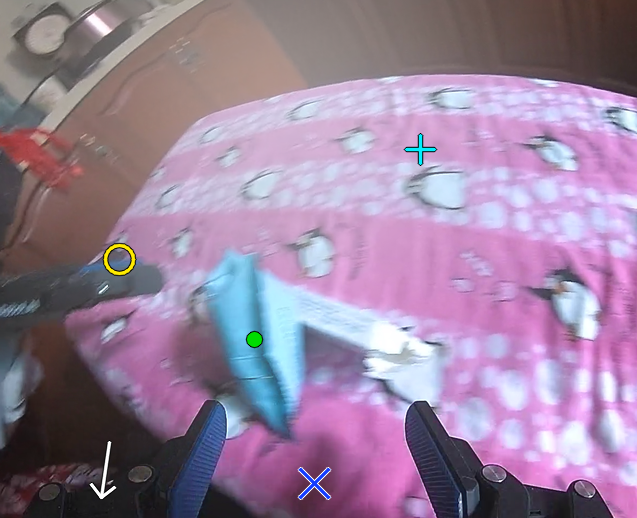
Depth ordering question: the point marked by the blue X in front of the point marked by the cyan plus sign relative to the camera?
yes
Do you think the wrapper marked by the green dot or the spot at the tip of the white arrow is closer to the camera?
the spot at the tip of the white arrow
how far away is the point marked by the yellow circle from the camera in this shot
451 mm
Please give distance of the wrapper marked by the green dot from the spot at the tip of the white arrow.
92 mm
